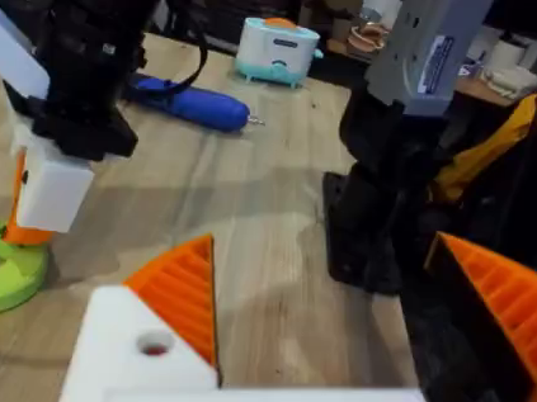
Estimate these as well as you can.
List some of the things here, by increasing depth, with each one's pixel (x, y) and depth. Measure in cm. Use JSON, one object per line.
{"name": "blue screwdriver", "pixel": [215, 110], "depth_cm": 60.4}
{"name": "light blue toy toaster", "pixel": [278, 50], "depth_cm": 78.4}

